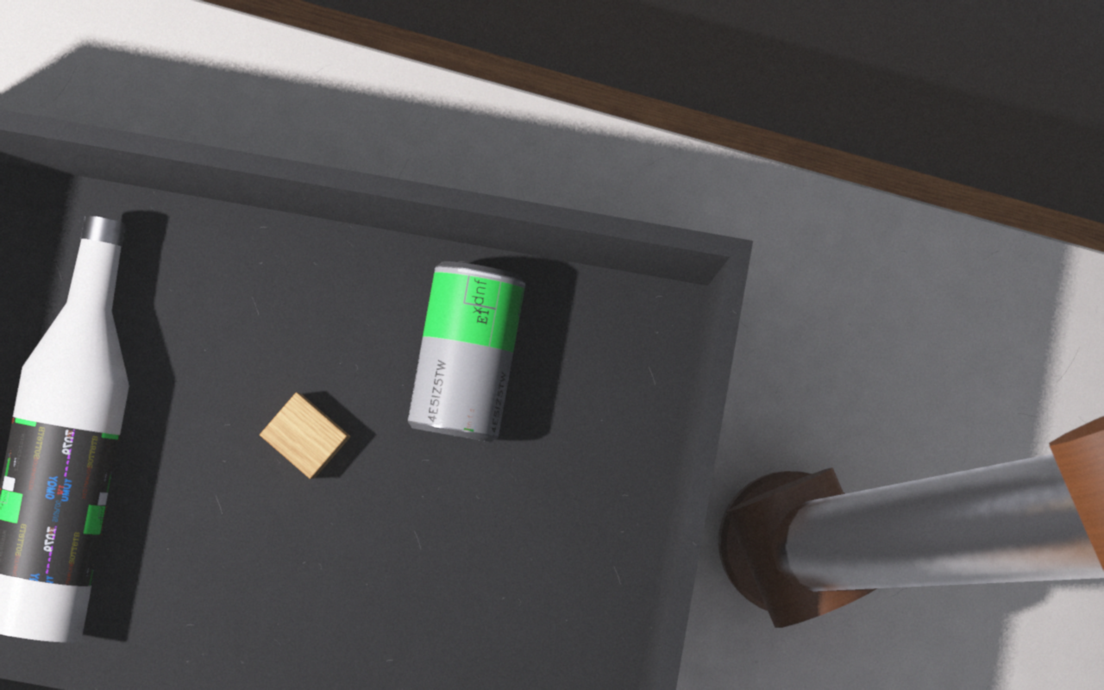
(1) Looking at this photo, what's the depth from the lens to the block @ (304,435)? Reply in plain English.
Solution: Roughly 1.52 m from the viewpoint.
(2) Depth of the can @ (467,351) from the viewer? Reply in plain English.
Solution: I'd say 1.48 m.
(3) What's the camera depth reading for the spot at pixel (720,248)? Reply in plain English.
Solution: About 1.33 m from the camera.
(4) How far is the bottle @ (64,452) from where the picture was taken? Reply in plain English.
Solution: The depth is 1.47 m.
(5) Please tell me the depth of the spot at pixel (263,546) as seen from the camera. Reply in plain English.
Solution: I'd say 1.54 m.
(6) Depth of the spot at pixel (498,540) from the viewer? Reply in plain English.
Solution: It's 1.54 m away.
